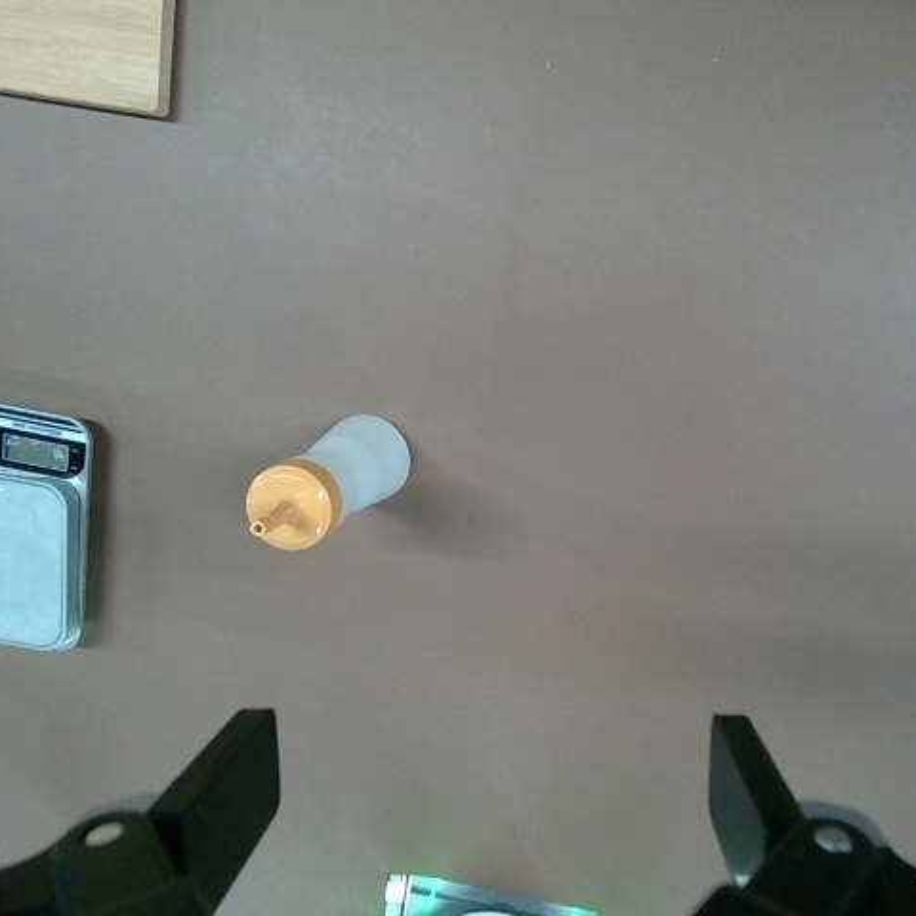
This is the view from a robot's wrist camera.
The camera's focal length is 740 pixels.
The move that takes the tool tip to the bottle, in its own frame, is 11 cm left, 2 cm up and 34 cm forward.
